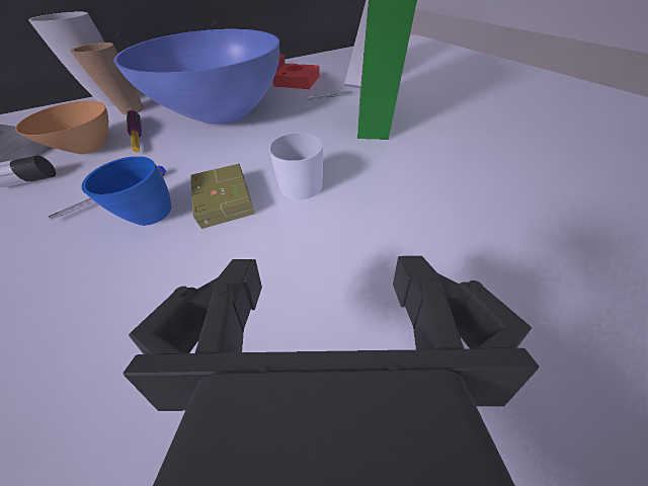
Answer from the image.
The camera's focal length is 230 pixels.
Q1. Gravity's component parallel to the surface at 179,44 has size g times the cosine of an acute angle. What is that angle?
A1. Approx. 13°.

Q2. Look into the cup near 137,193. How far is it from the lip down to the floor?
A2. Approx. 4.4 centimetres.

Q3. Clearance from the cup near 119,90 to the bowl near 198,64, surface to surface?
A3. Approx. 3.1 centimetres.

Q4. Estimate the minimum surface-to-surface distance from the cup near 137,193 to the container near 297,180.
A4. Approx. 10.5 centimetres.

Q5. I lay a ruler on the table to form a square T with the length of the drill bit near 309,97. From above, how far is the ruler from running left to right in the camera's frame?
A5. Approx. 77°.

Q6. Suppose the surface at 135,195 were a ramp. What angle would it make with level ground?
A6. Approx. 87°.

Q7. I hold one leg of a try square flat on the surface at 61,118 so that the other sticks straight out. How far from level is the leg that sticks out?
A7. Approx. 31°.

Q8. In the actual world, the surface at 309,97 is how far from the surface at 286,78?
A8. Approx. 7.9 centimetres.

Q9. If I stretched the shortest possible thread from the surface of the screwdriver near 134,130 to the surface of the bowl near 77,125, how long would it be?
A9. Approx. 2.0 centimetres.

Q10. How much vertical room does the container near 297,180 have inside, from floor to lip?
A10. Approx. 4.1 centimetres.

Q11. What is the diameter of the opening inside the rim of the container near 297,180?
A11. Approx. 5.1 centimetres.

